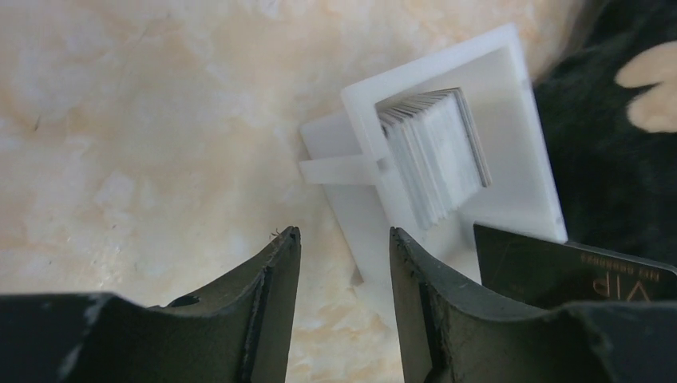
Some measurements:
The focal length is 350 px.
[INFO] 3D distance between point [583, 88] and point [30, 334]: 366 millimeters
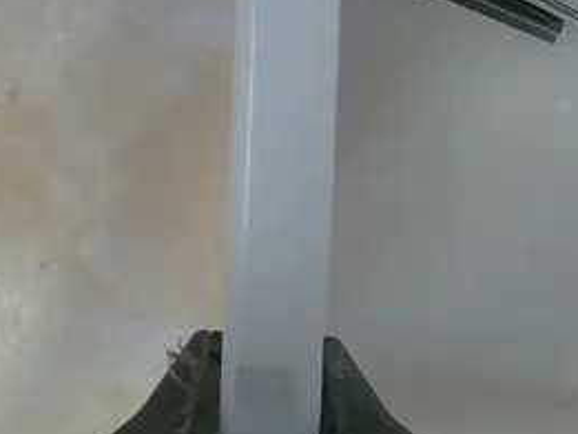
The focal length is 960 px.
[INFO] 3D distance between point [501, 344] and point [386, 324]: 25 millimeters
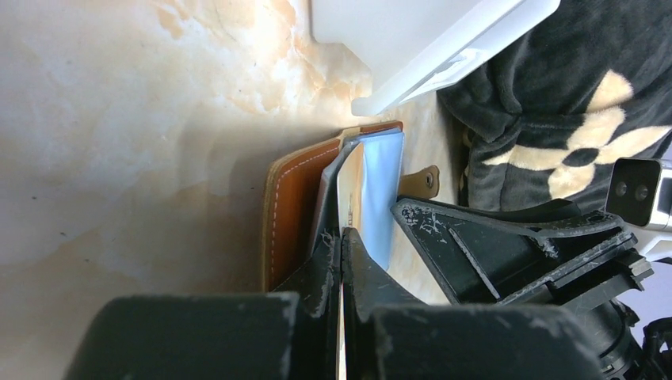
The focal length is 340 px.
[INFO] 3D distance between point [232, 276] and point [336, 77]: 95 millimeters
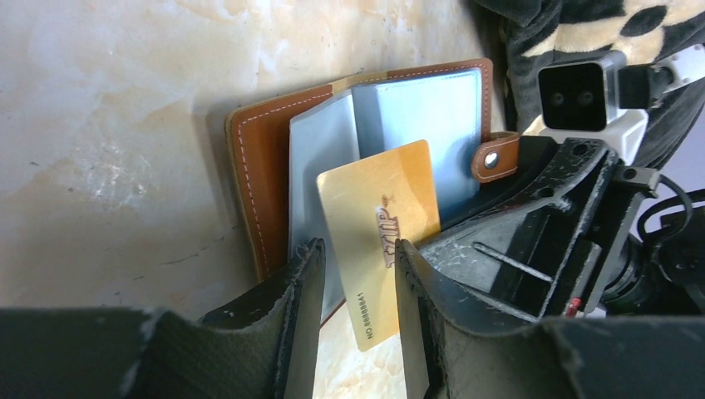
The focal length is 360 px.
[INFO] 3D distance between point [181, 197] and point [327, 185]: 49 millimeters
